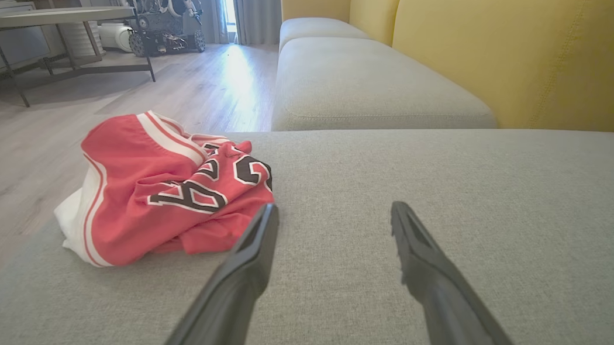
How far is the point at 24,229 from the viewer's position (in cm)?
84.9

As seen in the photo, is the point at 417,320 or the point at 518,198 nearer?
the point at 417,320

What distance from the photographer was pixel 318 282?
0.736 ft

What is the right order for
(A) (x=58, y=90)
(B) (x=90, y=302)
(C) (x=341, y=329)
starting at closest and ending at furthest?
(C) (x=341, y=329)
(B) (x=90, y=302)
(A) (x=58, y=90)

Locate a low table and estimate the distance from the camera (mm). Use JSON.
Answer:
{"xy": [51, 19], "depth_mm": 1607}

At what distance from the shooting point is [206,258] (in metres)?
0.249

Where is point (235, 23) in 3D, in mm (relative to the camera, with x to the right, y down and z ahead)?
(-825, -1749, 3494)

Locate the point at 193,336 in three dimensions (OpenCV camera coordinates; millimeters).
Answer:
(-23, 34, 59)

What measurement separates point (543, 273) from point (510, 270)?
28mm

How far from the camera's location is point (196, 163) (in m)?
0.267

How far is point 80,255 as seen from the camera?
24.2 cm

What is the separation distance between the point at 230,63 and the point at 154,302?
8.971 feet

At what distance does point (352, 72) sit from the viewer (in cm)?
86.1

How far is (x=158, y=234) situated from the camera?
22.9 cm

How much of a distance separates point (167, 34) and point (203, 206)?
331.1 centimetres

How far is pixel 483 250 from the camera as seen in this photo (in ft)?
0.785

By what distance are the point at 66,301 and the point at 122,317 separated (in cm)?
5.4

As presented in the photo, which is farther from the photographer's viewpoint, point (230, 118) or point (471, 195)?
point (230, 118)
